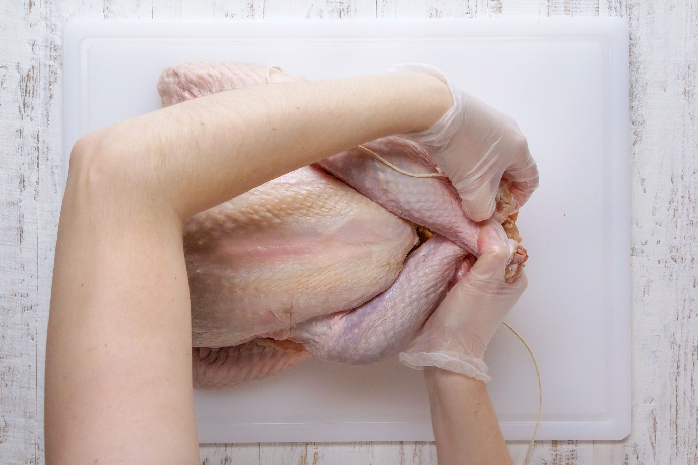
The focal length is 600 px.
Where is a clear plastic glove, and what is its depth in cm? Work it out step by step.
Location: (469, 312)
Opposite edges: (439, 366), (506, 237)
Apparent size = √((506 - 439)² + (366 - 237)²) = 145 px
Real size ≈ 13.5 cm
Depth = focal length × real size / apparent size = 600 × 13.5 / 145 = 55.9 cm
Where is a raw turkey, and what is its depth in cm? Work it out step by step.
Location: (319, 252)
Opposite edges: (188, 269), (515, 227)
Apparent size = √((515 - 188)² + (269 - 227)²) = 330 px
Real size ≈ 28.0 cm
Depth = focal length × real size / apparent size = 600 × 28.0 / 330 = 50.9 cm
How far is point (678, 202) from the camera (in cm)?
65.6
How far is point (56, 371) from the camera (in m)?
0.370
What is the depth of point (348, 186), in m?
0.520
